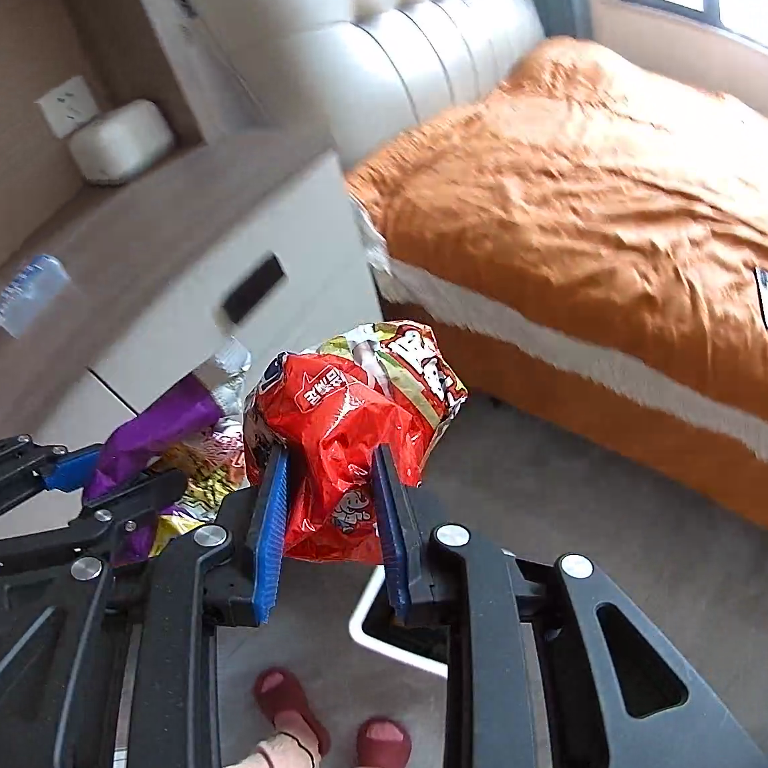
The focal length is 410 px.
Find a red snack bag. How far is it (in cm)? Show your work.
Location: (378, 383)
Edges: (256, 388), (421, 474)
Span in pixels = √((421 - 256)² + (474 - 388)²) = 186 px
Real span ≈ 6.0 cm
Depth = focal length × real span / span in pixels = 410 × 6.0 / 186 = 13.2 cm
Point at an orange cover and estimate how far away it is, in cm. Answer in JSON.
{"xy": [608, 200], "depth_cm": 60.0}
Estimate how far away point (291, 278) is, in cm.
42.5
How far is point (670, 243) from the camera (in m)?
0.497
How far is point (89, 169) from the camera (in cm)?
48.7
